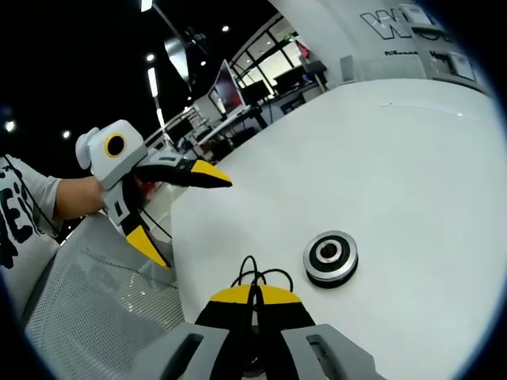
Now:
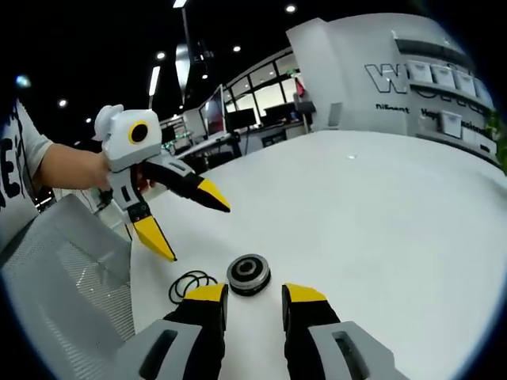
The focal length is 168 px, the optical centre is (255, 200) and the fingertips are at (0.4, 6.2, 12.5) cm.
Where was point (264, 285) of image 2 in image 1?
[352, 273]
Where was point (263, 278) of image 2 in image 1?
[352, 263]
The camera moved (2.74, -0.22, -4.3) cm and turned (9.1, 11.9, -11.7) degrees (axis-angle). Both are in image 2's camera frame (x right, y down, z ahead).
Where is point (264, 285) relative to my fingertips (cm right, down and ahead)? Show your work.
In image 1: (352, 273)
Lens distortion: too large to triangulate
Estimated depth ~ 14.1 cm
Right of the camera ~ 0.9 cm
Down from the camera ~ 7.9 cm
Offset = (right, down, depth) - fingertips = (0.9, 7.9, 14.1) - (0.4, 6.2, 12.5) = (0.5, 1.7, 1.6) cm
Between the fingers? no
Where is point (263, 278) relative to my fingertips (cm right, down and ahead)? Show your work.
In image 1: (352, 263)
Lens distortion: too large to triangulate
Estimated depth ~ 13.9 cm
Right of the camera ~ 0.7 cm
Down from the camera ~ 7.0 cm
Offset = (right, down, depth) - fingertips = (0.7, 7.0, 13.9) - (0.4, 6.2, 12.5) = (0.3, 0.8, 1.4) cm
Between the fingers? maybe
